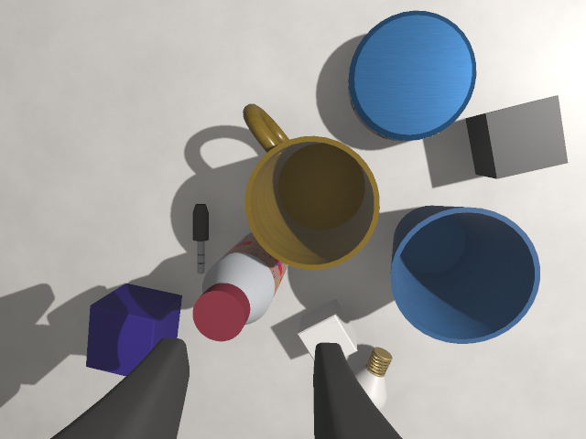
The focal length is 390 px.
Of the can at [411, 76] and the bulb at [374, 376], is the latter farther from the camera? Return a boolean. true
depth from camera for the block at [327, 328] Close to 30.5 cm.
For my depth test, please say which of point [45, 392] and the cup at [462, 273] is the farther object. Looks like point [45, 392].
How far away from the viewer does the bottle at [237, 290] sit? 22.4 cm, roughly.
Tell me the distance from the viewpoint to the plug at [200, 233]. The depth is 32.8 cm.
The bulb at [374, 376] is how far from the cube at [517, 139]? ~20.5 cm
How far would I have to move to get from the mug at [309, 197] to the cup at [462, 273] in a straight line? 13.2 cm
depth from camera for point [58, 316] That's 37.5 cm.
